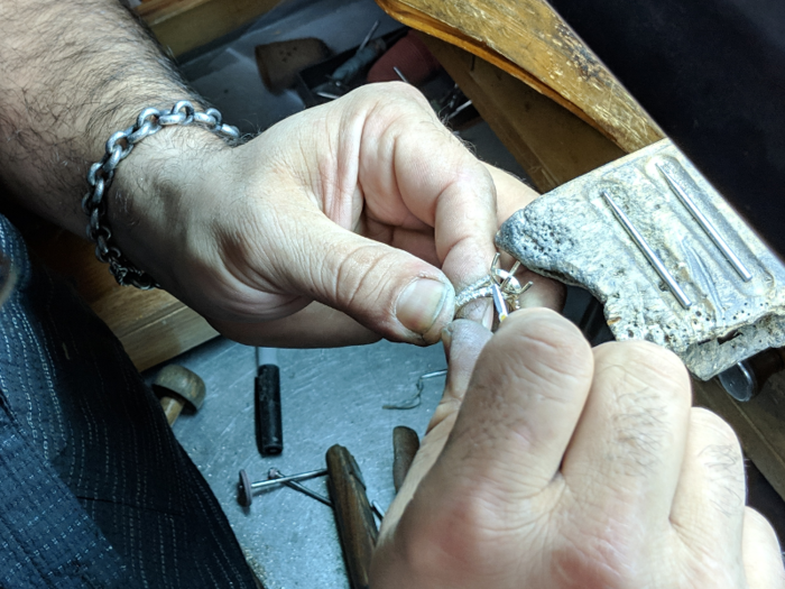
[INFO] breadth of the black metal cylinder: 0.014 metres.
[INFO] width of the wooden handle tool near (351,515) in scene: 0.019 metres.
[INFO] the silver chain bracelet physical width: 0.076 metres.
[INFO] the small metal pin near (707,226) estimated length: 0.055 metres.
